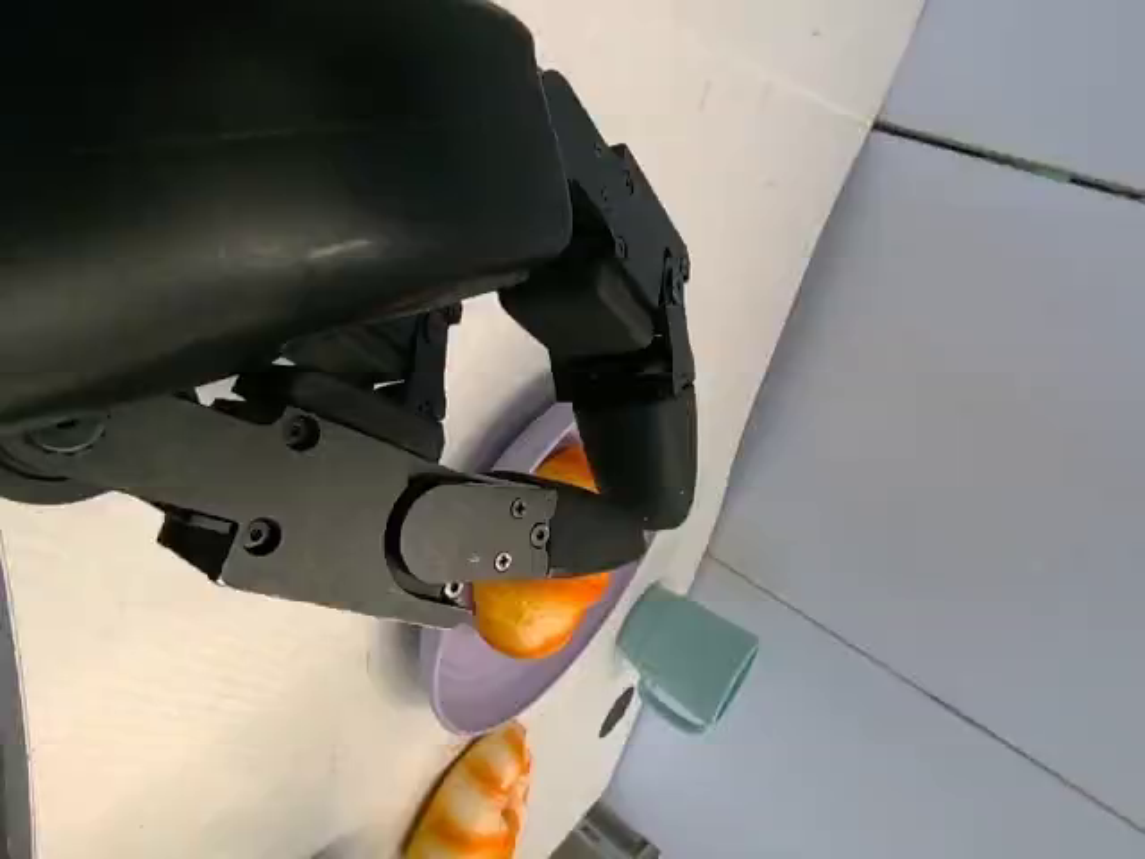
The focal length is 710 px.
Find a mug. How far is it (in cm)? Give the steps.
Position in the image: (693, 657)
Endpoints: (622, 629), (736, 692)
Apparent size = sqrt((736 - 622)^2 + (692 - 629)^2) = 130 px
Real size: about 9.6 cm
Depth = focal length * real size / apparent size = 710 * 9.6 / 130 = 52.4 cm
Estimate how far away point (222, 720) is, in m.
0.232
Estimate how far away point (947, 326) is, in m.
0.507
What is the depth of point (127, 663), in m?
0.191
